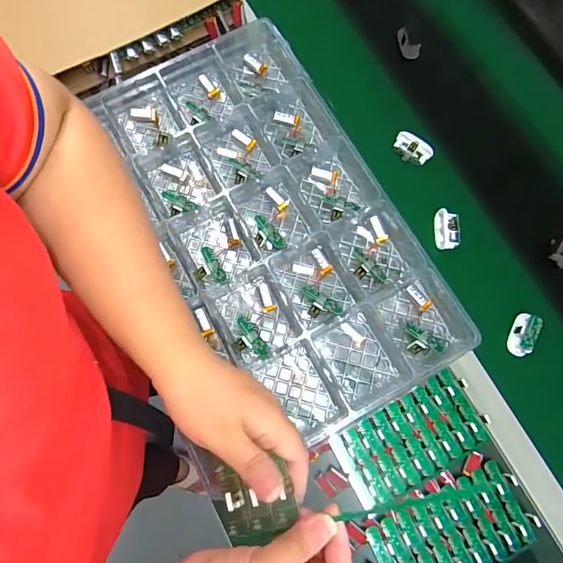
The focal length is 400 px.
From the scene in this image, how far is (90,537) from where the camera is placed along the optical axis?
270 mm

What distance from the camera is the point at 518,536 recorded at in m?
0.478

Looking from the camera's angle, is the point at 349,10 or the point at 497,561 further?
the point at 349,10

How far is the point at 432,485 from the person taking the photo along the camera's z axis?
0.495 meters

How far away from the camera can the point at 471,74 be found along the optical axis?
28.43 inches

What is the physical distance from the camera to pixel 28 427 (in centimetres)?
18.7

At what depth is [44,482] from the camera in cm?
19.8

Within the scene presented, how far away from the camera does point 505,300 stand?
22.94 inches

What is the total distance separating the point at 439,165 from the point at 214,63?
348 mm

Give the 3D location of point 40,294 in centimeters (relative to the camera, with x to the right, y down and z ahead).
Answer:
(-12.6, 0.7, 21.0)

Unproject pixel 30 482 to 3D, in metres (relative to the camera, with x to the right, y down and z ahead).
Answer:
(-0.117, 0.094, 0.187)

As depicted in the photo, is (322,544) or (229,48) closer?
(322,544)

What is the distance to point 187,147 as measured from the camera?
48.8 centimetres

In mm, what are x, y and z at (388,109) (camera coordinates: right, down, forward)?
(201, -325, 759)

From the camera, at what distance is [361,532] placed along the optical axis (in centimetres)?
48.5

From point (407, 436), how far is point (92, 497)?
374 mm

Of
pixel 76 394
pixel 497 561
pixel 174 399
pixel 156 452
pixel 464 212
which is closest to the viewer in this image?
pixel 76 394

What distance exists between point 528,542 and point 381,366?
289mm

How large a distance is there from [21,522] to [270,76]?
518 mm

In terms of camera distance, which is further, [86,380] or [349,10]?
[349,10]

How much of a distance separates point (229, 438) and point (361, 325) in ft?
0.764

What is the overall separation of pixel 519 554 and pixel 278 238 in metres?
0.471

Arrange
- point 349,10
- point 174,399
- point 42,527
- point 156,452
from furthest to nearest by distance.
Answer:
point 156,452 > point 349,10 > point 174,399 > point 42,527
